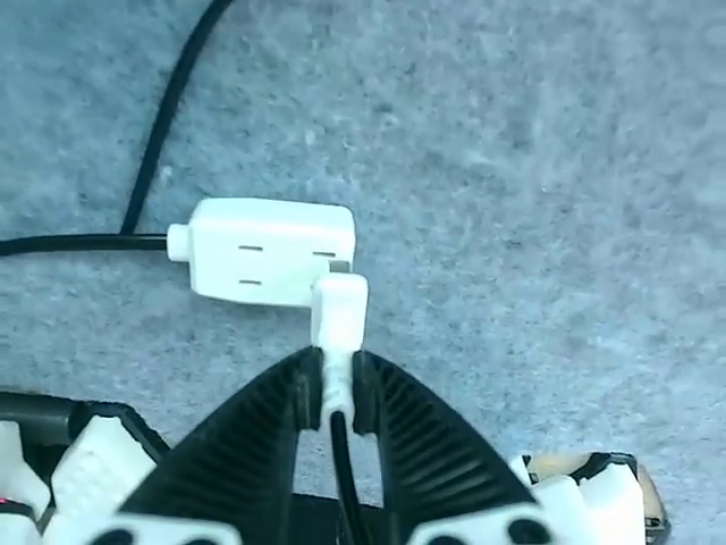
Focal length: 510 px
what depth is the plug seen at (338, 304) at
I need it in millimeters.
134mm
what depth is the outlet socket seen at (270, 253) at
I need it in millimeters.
154mm
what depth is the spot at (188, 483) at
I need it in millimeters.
83mm
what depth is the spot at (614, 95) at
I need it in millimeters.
152mm
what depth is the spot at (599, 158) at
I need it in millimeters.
162mm
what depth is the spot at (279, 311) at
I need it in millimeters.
187mm
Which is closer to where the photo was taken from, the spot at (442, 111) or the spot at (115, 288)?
The spot at (442, 111)
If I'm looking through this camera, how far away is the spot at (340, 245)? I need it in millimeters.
155mm
